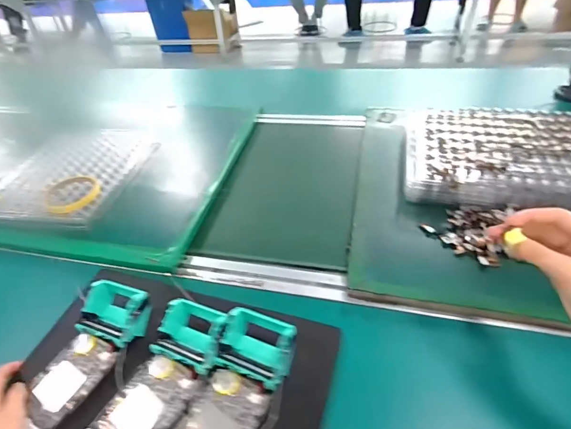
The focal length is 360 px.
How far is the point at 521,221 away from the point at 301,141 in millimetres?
483

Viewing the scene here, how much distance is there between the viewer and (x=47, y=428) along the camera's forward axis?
0.345m

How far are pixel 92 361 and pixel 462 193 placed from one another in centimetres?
53.2

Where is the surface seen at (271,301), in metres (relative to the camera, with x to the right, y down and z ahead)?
(-0.020, 0.112, 0.462)

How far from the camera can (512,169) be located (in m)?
0.532

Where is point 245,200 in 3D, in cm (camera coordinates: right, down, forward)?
(-8.1, -2.7, 69.9)

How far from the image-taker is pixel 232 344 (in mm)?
390

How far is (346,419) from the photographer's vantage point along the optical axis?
391 millimetres

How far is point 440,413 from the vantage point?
1.280 feet

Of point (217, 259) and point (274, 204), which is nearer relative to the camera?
point (217, 259)

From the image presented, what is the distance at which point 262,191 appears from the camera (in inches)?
27.68

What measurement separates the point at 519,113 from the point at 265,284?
1.715 ft

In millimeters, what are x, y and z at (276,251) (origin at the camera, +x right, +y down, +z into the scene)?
(-20, 72, 695)

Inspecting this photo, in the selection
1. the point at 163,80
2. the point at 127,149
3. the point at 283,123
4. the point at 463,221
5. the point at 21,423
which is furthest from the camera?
the point at 163,80

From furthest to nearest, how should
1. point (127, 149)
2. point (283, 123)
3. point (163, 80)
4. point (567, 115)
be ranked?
point (163, 80) > point (283, 123) > point (127, 149) > point (567, 115)

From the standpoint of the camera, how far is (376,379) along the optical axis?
1.361 feet

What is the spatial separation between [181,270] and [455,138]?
48.2 cm

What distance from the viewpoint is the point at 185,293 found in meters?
0.454

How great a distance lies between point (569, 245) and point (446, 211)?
0.226 metres

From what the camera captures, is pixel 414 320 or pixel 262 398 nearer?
pixel 262 398

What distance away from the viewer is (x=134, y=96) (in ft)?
5.948

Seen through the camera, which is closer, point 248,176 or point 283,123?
point 248,176

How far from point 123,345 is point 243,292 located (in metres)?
0.155
